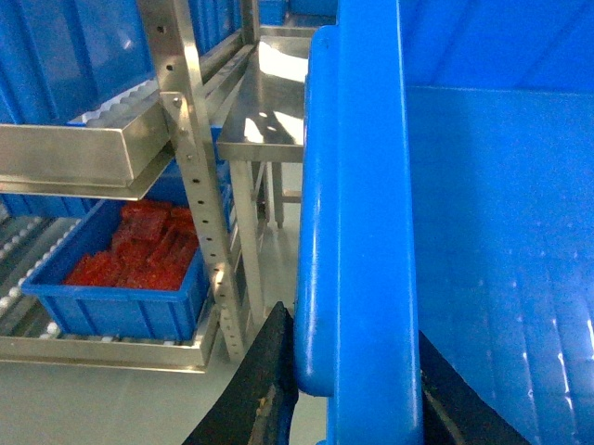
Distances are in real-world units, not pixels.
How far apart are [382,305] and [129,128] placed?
0.484 meters

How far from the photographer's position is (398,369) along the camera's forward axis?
0.066 m

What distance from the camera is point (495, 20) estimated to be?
22.2cm

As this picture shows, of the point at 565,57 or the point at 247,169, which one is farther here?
the point at 247,169

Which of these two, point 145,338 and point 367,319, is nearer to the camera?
point 367,319

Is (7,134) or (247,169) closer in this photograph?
(7,134)

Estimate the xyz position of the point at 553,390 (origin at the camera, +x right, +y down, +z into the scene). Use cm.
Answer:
(13.9, 9.0, 20.9)

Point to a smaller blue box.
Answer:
[130,288]

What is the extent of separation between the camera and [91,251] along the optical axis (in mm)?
969

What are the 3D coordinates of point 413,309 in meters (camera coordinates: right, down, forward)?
(0.020, 0.014, 0.069)

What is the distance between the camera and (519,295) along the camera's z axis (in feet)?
0.752

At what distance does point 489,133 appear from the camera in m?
0.268

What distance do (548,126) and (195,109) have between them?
0.464 m

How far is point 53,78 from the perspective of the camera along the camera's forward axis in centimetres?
45.5

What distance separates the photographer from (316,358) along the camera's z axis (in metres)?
0.074

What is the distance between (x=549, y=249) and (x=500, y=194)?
47 mm

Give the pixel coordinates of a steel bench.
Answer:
(269,103)

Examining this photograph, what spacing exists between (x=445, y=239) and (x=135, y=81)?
0.640 metres

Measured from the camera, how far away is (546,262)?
0.237 meters
